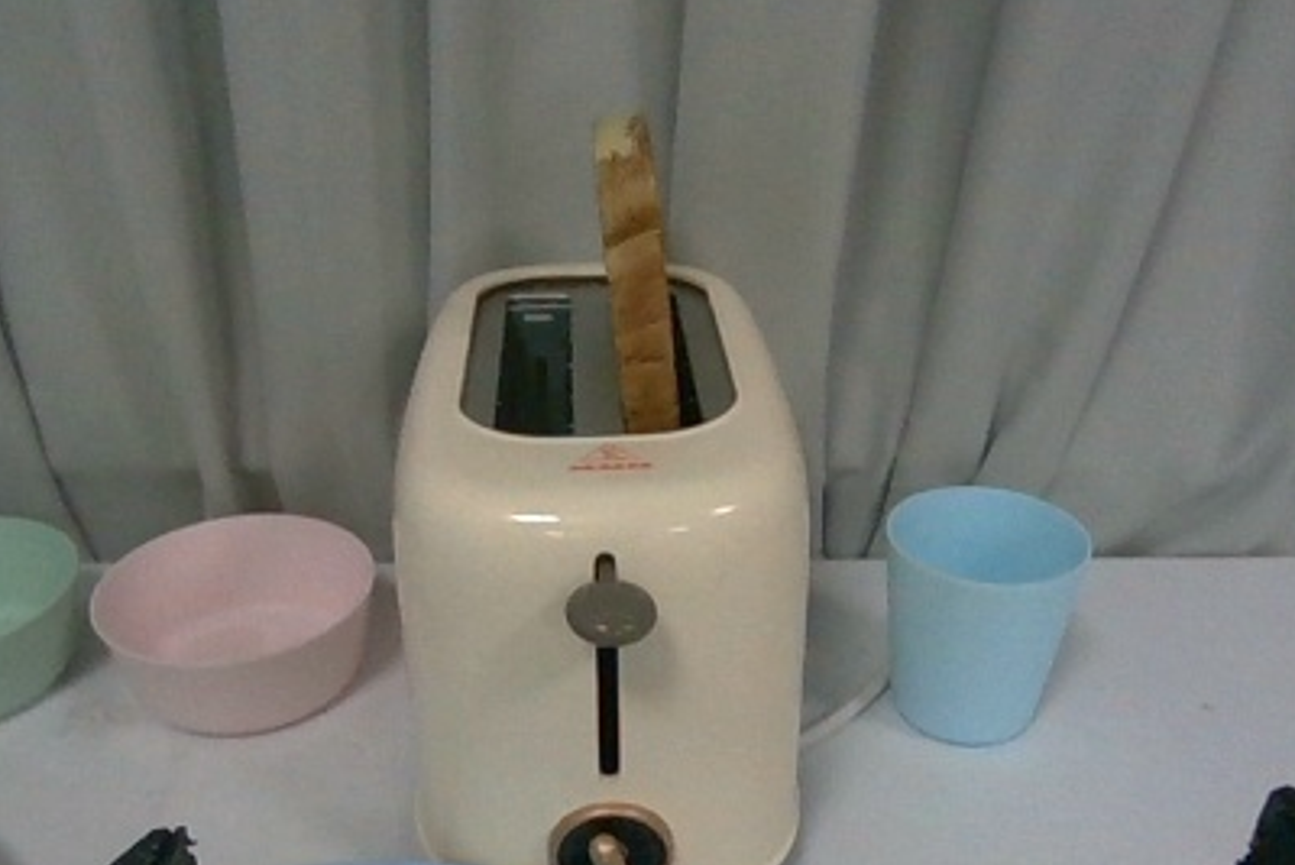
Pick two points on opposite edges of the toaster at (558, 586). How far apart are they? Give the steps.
True span ~ 12.3 cm
Edge pixels: (399, 586), (807, 586)
Span in pixels = 807 - 399 = 408 px
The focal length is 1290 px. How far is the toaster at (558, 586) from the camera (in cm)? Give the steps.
Distance = focal length * true span / span in pixels = 1290 * 12.3 / 408 = 38.9 cm
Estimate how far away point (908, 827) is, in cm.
47.6
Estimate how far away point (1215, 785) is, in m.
0.493
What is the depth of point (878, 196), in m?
0.530
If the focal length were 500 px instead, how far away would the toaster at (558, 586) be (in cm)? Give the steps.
Distance = focal length * true span / span in pixels = 500 * 12.3 / 408 = 15.1 cm
